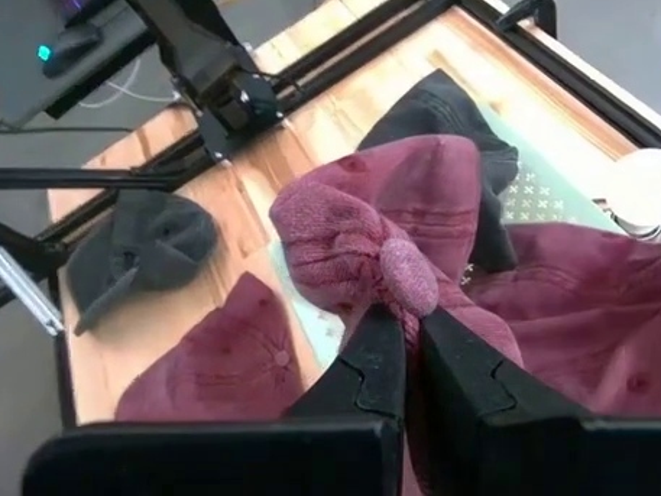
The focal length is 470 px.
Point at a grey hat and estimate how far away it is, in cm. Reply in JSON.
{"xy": [151, 265], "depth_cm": 56.5}
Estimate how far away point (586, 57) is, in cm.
157.6
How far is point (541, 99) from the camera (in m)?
0.566
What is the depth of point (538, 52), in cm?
58.7
